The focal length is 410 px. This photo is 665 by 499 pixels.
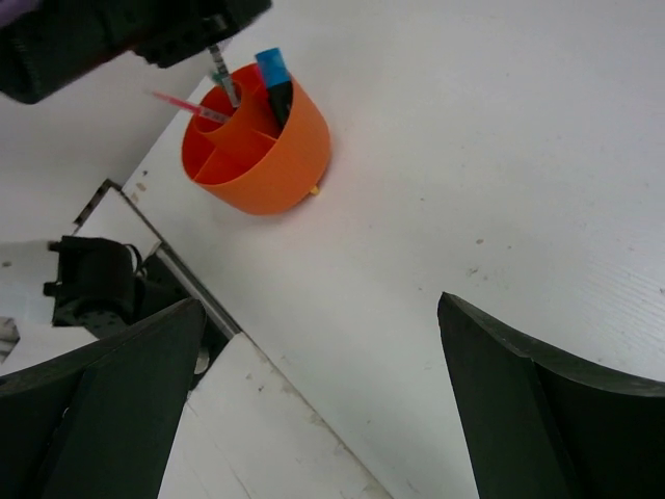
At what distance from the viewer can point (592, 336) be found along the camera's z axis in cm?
28.8

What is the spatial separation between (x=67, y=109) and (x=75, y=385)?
0.653 metres

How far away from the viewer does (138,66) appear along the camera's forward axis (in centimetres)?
61.8

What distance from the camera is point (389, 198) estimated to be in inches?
16.08

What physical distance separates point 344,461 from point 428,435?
0.076m

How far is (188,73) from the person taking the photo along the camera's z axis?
670 mm

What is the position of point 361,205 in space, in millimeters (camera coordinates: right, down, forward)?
(27, -48, 422)

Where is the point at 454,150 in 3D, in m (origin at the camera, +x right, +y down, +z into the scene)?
(0.115, -0.098, 0.392)

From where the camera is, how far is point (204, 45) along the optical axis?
0.906 feet

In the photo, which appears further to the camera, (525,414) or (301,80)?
(301,80)

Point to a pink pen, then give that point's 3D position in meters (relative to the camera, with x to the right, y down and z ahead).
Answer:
(185, 104), at (-0.144, -0.143, 0.395)

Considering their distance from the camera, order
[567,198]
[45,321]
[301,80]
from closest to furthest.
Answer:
1. [567,198]
2. [45,321]
3. [301,80]

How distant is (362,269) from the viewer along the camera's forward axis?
1.297 ft

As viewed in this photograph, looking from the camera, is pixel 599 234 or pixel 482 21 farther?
pixel 482 21

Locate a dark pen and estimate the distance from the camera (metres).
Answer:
(220, 71), 0.391 metres

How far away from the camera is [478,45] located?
0.421 meters

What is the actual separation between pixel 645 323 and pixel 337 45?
1.484 feet

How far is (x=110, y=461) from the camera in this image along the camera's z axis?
8.8cm

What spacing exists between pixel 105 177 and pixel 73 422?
0.697m
